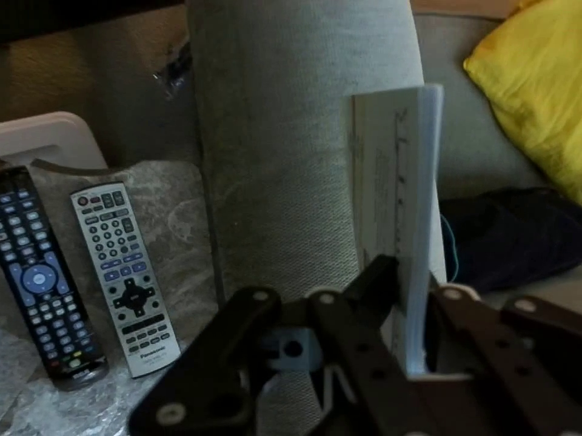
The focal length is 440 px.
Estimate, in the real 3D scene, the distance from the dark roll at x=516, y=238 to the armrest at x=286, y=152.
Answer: Close to 48.7 cm.
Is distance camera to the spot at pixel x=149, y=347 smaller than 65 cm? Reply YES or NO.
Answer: YES
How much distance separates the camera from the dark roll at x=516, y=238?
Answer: Roughly 70.7 cm.
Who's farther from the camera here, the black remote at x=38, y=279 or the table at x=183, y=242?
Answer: The table, I'd say.
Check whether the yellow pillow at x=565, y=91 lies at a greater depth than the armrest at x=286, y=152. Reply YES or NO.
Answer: YES
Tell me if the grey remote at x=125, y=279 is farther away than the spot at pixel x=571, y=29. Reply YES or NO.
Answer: NO
